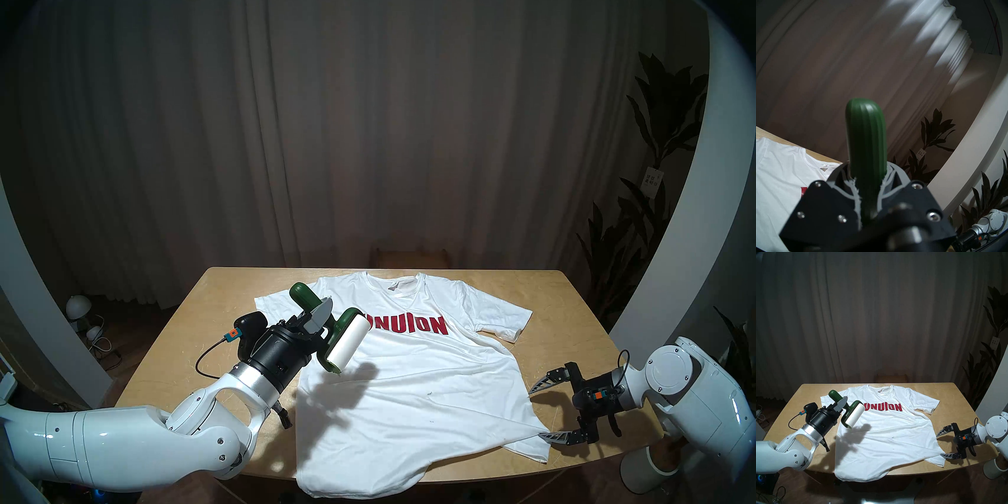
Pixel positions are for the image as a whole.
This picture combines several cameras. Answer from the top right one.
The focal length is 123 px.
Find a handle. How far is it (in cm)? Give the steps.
Position in the image: (866, 158)
Edge pixels: (849, 162), (887, 159)
Size in pixels = √((887 − 849)² + (162 − 159)²) = 38 px
Actual size ≈ 2.8 cm
Depth = focal length × actual size / size in pixels = 123 × 2.8 / 38 = 9.1 cm
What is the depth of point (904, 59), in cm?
119.1
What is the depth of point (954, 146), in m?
1.40
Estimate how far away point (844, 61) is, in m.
0.96
